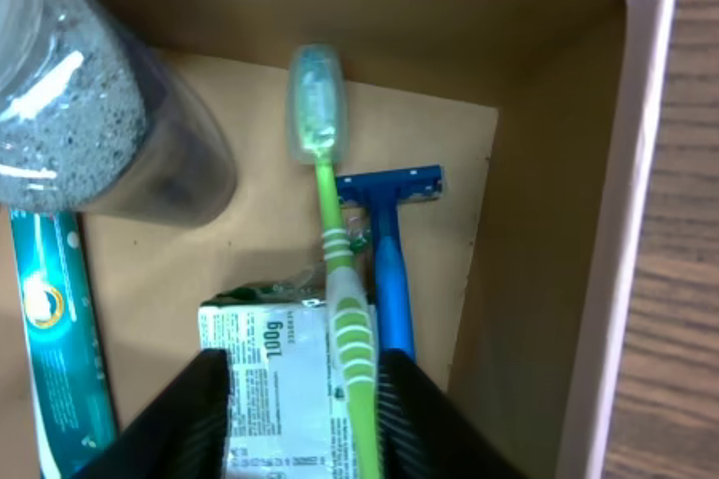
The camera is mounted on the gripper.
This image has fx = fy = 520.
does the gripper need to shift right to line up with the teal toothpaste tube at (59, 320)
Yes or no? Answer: No
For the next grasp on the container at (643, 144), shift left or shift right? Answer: Right
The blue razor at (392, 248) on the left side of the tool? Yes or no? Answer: No
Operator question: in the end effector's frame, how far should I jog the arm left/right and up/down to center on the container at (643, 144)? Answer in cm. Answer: 5.9 centimeters to the right, then 4.2 centimeters up
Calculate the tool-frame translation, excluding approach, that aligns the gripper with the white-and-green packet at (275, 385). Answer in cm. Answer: 0.6 centimeters to the left, then 4.9 centimeters down
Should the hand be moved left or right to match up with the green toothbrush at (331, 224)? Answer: Right
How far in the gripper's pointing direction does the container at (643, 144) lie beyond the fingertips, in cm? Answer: About 1.1 centimeters
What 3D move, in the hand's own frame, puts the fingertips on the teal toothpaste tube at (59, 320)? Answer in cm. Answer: 8.2 centimeters to the left, then 4.5 centimeters down, then 7.3 centimeters forward
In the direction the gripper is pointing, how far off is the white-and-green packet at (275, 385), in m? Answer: About 0.047 meters
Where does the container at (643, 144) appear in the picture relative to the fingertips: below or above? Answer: Above
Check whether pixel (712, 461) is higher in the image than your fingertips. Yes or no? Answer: No
